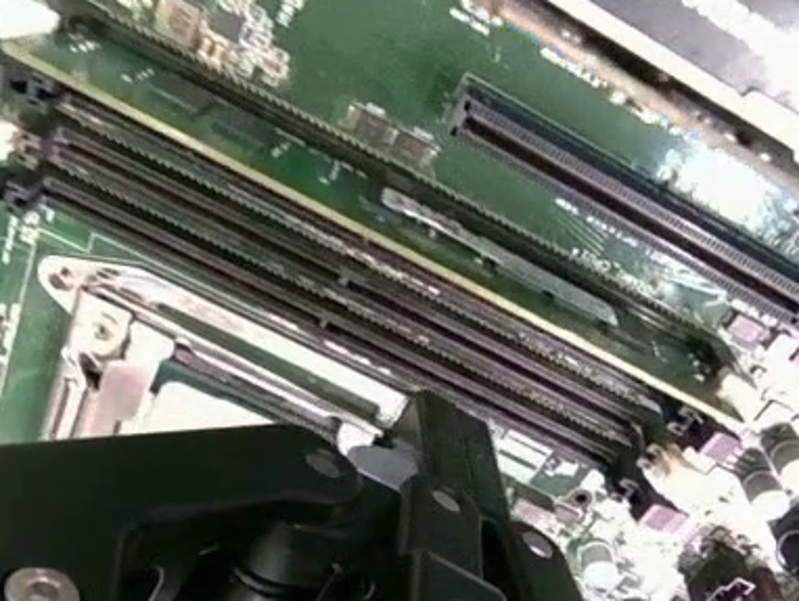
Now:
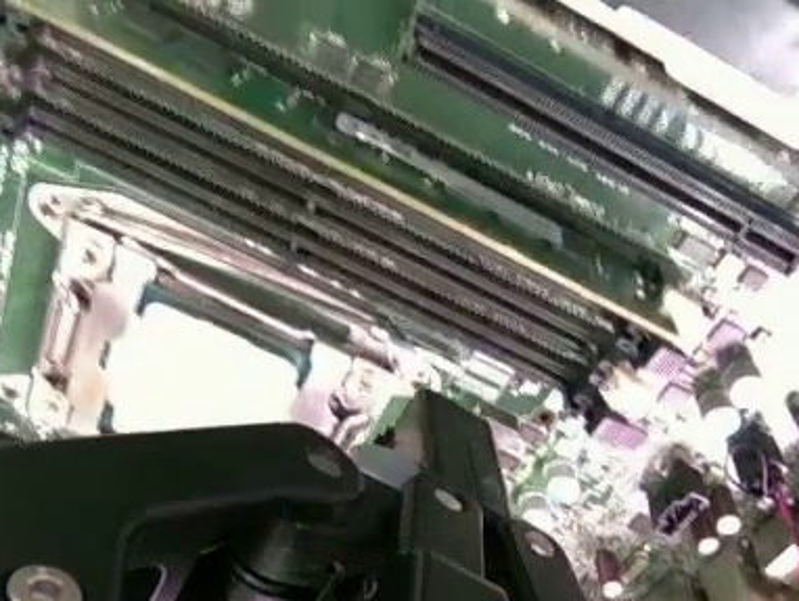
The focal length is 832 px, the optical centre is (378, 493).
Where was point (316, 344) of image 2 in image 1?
[344, 424]
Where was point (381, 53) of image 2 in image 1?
[424, 125]
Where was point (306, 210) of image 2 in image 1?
[337, 285]
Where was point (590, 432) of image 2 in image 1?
[636, 517]
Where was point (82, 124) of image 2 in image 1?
[100, 194]
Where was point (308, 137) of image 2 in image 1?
[348, 211]
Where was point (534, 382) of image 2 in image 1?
[572, 462]
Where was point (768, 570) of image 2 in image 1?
out of view
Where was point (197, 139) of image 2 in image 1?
[224, 211]
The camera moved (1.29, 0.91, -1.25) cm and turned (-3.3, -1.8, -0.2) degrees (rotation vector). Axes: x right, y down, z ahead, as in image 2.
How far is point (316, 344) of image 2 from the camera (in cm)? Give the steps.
Match in image 1: (344, 424)
Lens distortion: small
Without the rotation = (344, 424) rotated by (3.3, 1.8, 0.2) degrees = (370, 375)
Parallax in x = 370 − 316 = 54 px
Pixels from centre = 370 − 378 = -8 px
Depth = (focal length × move right − pixels from centre × move ahead) ÷ parallax = (832 × 1.29 − (-8) × (-1.25)) ÷ 54 = (1073.28 − 10) ÷ 54 = 1063.28 ÷ 54 = 19.7 cm
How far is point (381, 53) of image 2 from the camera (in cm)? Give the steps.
Match in image 1: (424, 125)
Lens distortion: small
Without the rotation = (424, 125) rotated by (3.3, 1.8, 0.2) degrees = (453, 65)
Parallax in x = 453 − 381 = 72 px
Pixels from centre = 453 − 378 = 75 px
Depth = (focal length × move right − pixels from centre × move ahead) ÷ parallax = (832 × 1.29 − 75 × (-1.25)) ÷ 72 = (1073.28 − (-93.75)) ÷ 72 = 1167.03 ÷ 72 = 16.2 cm
